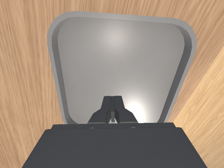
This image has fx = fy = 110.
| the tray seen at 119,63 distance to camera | 7.9 in. |
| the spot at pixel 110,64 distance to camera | 8.0 in. |
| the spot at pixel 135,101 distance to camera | 9.5 in. |
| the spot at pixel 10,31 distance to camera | 7.2 in. |
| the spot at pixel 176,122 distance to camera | 52.4 in. |
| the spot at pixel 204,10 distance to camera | 6.5 in. |
